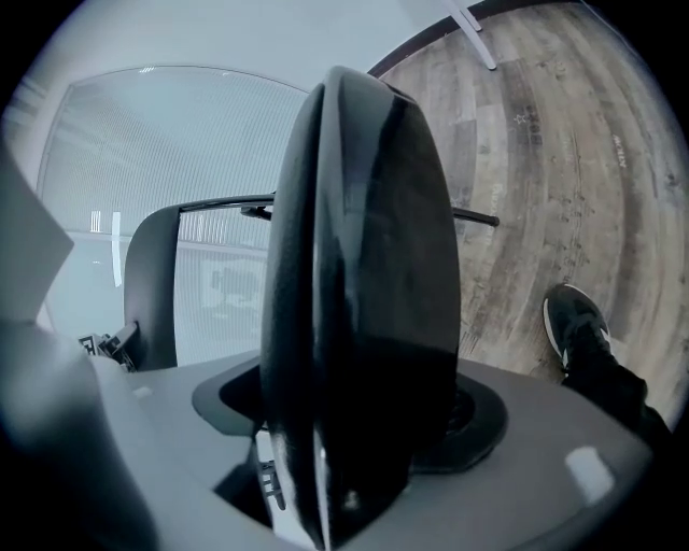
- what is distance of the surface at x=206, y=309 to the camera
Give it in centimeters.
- Approximately 84.8 cm
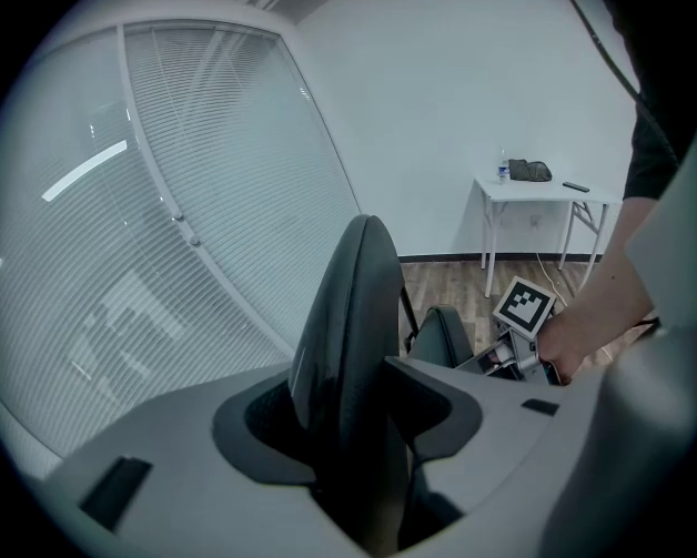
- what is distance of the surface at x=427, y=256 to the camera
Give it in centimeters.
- Approximately 157.3 cm
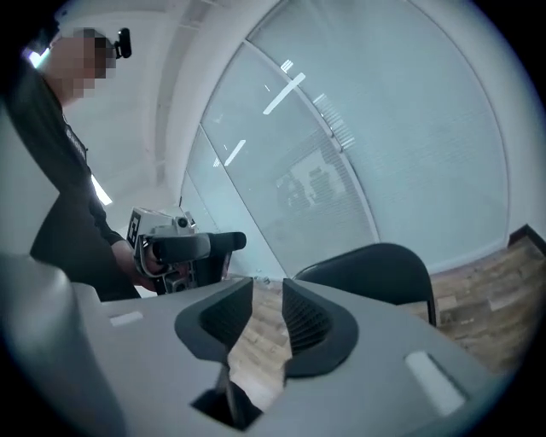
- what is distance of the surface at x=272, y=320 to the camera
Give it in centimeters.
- Approximately 114.1 cm
